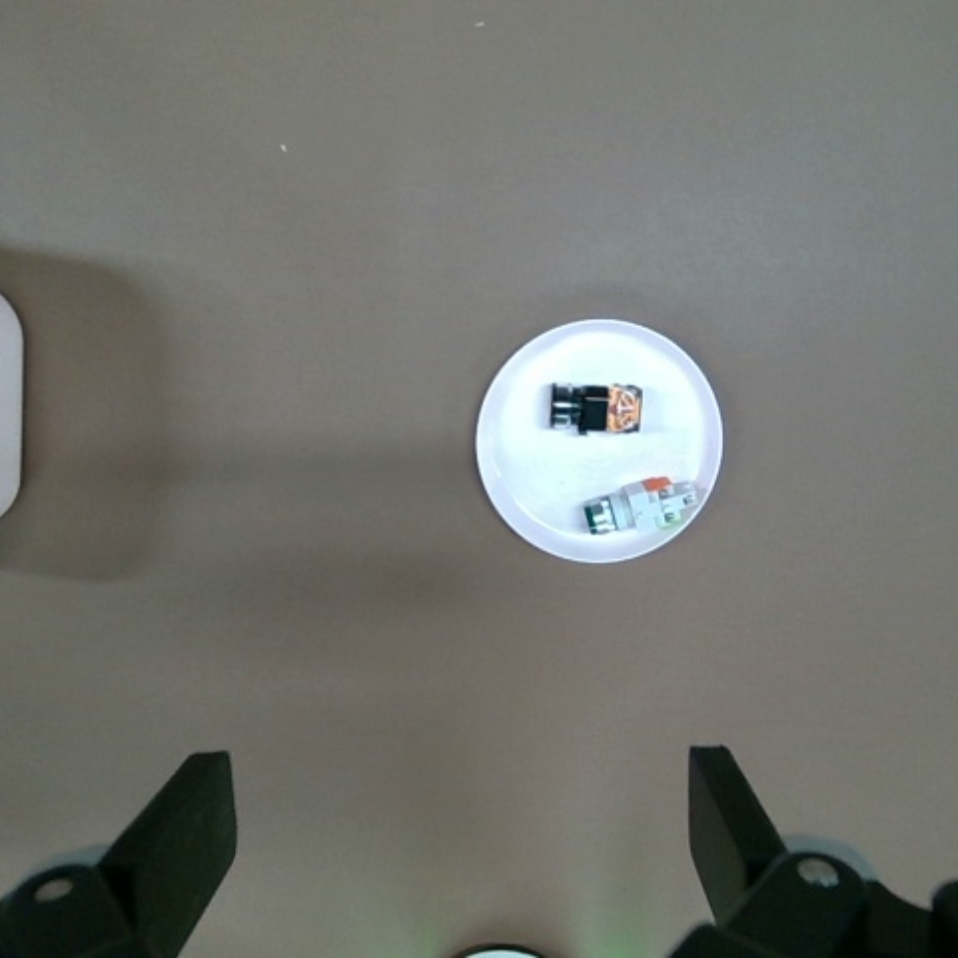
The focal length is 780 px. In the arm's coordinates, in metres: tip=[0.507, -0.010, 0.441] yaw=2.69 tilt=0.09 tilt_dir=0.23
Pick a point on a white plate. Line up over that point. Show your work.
White plate: at (539, 470)
Going straight down, the gripper lands at: (530, 462)
Error right in the picture ~ 0.008 m
Error up in the picture ~ -0.006 m
Picture right, in the arm's axes = (cos(yaw), sin(yaw)) = (cos(2.69), sin(2.69)) = (-0.900, 0.436)
Picture up, in the arm's axes = (-sin(yaw), cos(yaw)) = (-0.436, -0.900)
Move = error right * picture right + error up * picture up = 0.008 * (-0.900, 0.436) + (-0.006) * (-0.436, -0.900) = (-0.005, 0.009) m
Goal = tip + move = (0.507, -0.010) + (-0.005, 0.009) = (0.502, -0.001) m
Distance to move = sqrt((-0.005)**2 + 0.009**2) = 0.010 m
Lined up to begin with (within 0.02 m)? 0.010 < 0.02, so yes
